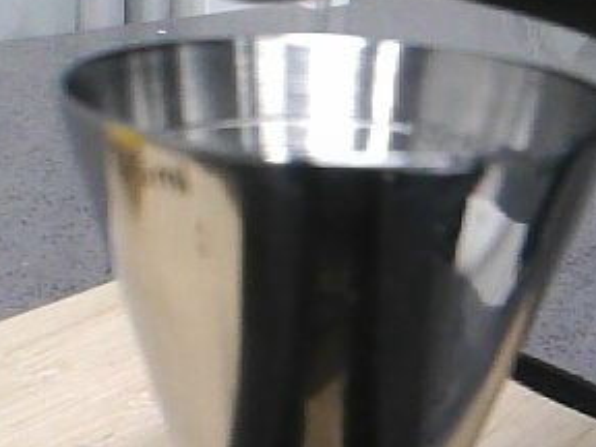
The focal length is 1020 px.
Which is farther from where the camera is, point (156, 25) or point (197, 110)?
point (156, 25)

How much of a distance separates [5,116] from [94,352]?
0.278 meters

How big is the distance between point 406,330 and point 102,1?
0.715 metres

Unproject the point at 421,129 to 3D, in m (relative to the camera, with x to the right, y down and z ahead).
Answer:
(0.013, -0.010, 0.107)

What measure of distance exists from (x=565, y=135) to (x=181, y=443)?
4.4 centimetres

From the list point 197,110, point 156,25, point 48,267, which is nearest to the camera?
point 197,110

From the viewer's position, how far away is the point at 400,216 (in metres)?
0.066

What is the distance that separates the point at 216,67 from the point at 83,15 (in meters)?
0.667

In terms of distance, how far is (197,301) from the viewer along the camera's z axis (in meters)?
0.074

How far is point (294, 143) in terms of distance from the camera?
0.108 meters

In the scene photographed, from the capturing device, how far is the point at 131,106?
99mm

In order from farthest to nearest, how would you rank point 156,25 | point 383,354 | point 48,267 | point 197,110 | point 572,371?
point 156,25
point 48,267
point 572,371
point 197,110
point 383,354

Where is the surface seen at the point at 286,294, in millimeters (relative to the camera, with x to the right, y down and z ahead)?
(-1, 5, 70)

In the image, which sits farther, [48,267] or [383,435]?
[48,267]

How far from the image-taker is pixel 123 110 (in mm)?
96

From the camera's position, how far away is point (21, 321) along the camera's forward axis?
0.325 m

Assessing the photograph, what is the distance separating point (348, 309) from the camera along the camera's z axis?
7.0cm

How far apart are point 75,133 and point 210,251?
0.017 meters

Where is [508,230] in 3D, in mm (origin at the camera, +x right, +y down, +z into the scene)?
(15, 1, 71)

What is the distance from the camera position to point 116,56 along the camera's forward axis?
9.8cm

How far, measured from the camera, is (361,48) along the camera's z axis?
10.9 cm
